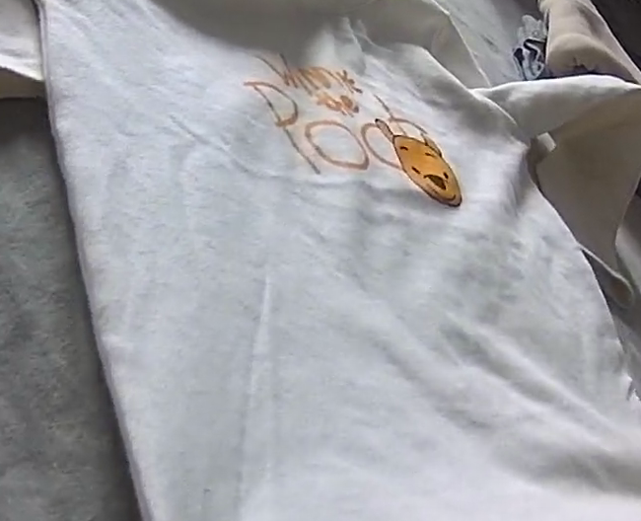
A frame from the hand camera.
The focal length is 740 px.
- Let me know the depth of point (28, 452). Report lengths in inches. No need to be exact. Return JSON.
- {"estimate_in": 7}
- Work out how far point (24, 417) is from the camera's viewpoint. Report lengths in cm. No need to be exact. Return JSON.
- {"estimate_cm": 18}
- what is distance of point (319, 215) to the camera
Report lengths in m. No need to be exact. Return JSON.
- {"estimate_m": 0.30}
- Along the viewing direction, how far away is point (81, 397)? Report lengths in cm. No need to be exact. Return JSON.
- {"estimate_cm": 19}
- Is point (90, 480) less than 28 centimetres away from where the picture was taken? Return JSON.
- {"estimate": true}
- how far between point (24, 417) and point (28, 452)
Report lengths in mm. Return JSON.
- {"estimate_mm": 10}
